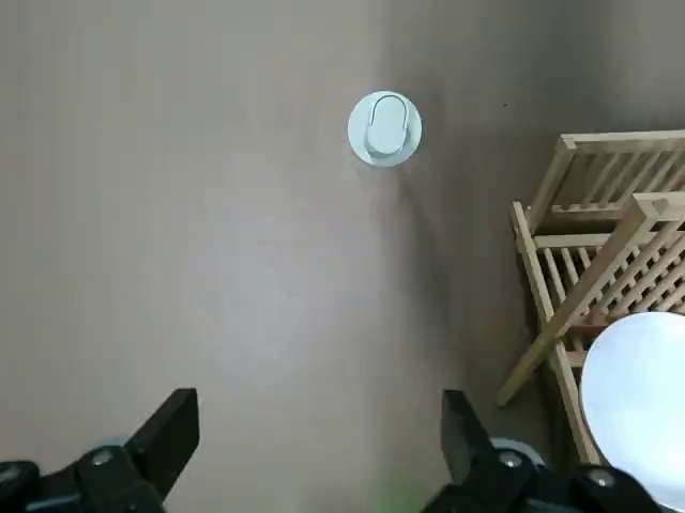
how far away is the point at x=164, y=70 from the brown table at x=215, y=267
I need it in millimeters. Around 268 millimeters
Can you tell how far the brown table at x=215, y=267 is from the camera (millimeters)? Around 587 millimeters
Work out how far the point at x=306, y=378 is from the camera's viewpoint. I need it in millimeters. Around 618 millimeters
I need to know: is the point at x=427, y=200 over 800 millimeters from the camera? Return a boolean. False
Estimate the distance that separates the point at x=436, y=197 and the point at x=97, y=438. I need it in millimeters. Around 629 millimeters
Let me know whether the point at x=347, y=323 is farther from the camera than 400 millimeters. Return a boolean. True
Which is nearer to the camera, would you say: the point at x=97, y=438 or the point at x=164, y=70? The point at x=164, y=70
